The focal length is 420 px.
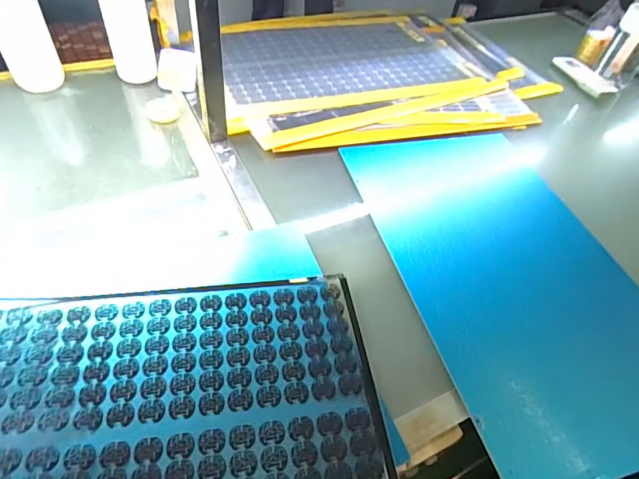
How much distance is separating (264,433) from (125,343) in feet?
0.551

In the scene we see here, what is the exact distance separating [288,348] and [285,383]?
0.038 meters

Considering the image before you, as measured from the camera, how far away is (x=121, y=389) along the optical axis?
39.7cm

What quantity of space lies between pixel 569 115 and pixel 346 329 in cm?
78.2

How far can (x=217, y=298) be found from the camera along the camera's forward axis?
47.0 cm

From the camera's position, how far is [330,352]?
1.449ft

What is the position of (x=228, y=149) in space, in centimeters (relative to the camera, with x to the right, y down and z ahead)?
(-13.8, -13.5, 63.2)

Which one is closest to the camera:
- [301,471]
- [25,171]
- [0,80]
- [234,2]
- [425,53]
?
[301,471]

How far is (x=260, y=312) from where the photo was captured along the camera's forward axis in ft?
1.526

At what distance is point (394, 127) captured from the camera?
2.293ft

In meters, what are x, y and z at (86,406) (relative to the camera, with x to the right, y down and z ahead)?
(-0.213, 0.153, 0.382)

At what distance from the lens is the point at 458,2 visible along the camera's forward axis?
187.4 centimetres

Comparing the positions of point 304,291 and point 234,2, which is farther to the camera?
point 234,2

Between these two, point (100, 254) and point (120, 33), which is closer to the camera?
point (100, 254)

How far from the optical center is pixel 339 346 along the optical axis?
17.57 inches

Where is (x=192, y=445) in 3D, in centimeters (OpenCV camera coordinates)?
(-11.3, 18.4, 37.4)

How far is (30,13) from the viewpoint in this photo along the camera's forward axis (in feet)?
2.013

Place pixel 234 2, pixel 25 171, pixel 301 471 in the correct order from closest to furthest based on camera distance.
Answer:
pixel 301 471 < pixel 25 171 < pixel 234 2

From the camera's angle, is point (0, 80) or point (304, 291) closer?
point (304, 291)

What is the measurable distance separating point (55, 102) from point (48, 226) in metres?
0.281

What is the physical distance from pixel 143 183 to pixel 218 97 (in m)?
0.159

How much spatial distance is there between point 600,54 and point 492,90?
264 millimetres

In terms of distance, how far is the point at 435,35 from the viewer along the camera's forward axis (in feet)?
3.041
